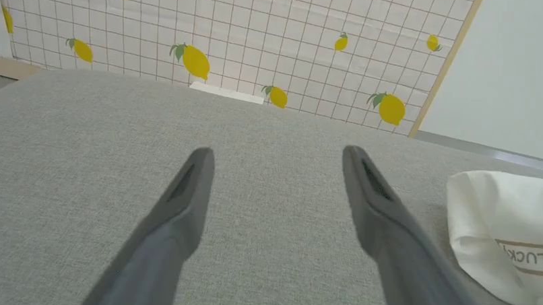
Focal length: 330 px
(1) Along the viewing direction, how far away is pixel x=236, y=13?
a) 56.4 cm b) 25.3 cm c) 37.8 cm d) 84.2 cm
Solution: d) 84.2 cm
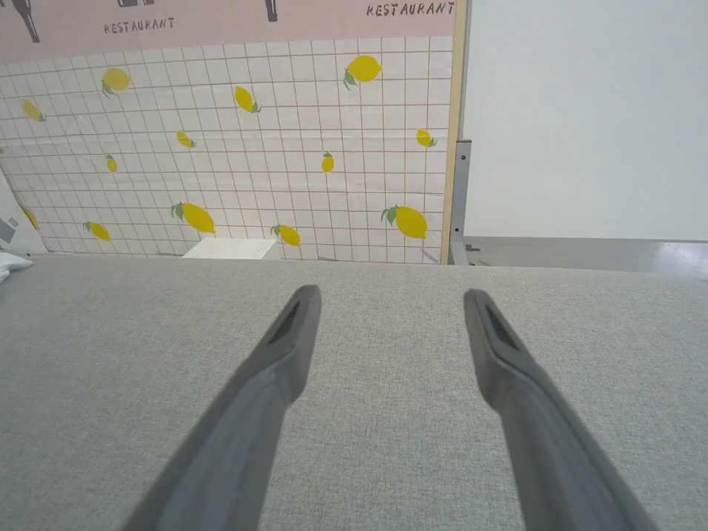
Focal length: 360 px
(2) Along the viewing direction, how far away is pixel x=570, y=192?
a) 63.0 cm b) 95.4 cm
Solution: b) 95.4 cm
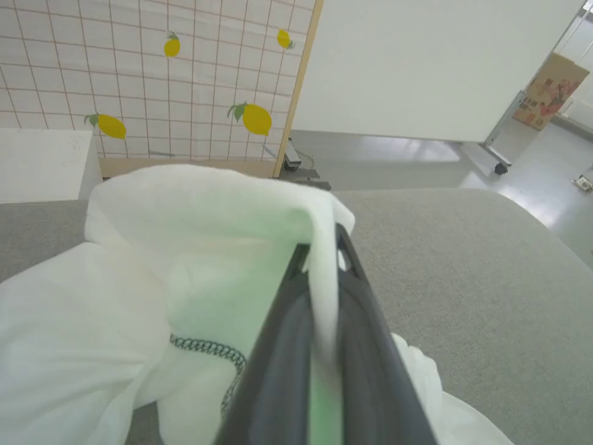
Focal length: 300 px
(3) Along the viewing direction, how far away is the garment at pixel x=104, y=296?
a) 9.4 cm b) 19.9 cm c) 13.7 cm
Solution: b) 19.9 cm
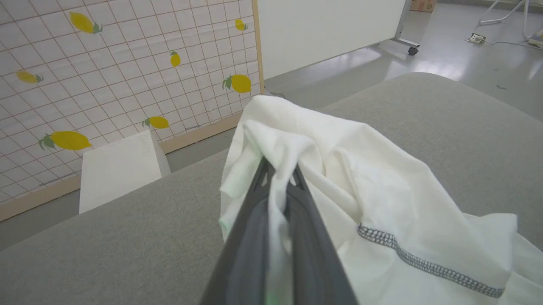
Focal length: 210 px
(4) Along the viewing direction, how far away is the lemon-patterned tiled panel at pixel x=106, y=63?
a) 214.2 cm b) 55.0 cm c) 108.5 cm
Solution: b) 55.0 cm
